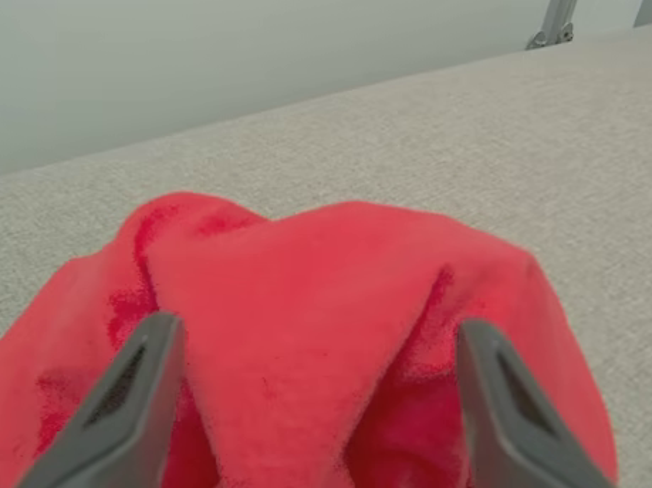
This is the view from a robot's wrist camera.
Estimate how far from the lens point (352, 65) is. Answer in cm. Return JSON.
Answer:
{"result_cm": 86.7}
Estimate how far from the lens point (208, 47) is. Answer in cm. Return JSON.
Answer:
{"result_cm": 72.0}
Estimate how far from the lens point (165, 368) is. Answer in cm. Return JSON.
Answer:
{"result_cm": 9.6}
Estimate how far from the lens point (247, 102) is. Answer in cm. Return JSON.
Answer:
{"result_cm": 78.8}
